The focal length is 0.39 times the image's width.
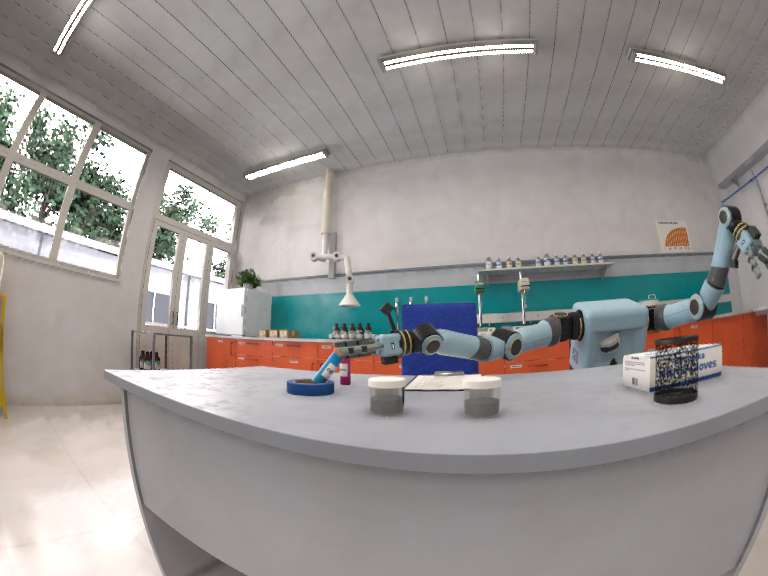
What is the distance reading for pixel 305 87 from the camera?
2.457 m

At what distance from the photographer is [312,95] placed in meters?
2.582

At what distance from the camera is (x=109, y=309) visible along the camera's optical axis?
2318mm

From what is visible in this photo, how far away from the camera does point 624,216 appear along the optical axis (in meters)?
2.789

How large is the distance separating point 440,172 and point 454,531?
3861 mm

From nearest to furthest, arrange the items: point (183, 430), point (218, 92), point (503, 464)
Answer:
point (503, 464) < point (183, 430) < point (218, 92)

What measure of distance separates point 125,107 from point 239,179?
7.224ft

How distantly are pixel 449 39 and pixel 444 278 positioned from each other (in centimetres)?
251.4

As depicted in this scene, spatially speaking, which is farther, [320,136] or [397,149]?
[397,149]

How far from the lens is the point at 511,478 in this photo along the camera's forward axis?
0.943 ft

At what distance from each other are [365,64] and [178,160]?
2906 mm

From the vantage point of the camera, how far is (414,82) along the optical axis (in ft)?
8.007

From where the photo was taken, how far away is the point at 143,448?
506 mm

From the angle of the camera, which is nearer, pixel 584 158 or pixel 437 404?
pixel 437 404

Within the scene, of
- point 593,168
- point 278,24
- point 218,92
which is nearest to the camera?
point 278,24

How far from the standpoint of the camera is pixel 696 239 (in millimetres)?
2361

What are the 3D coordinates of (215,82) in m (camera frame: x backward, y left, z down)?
(-2.164, 1.693, -2.065)

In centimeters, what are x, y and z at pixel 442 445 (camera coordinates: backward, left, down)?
(-30.0, -6.6, 17.8)

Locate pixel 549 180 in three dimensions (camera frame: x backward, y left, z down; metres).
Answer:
(-3.171, -2.067, -1.343)

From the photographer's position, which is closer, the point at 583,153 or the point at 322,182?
the point at 583,153

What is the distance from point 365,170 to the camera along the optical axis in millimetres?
3992

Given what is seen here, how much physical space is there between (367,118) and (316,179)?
152.0cm

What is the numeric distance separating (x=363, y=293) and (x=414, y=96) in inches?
92.77
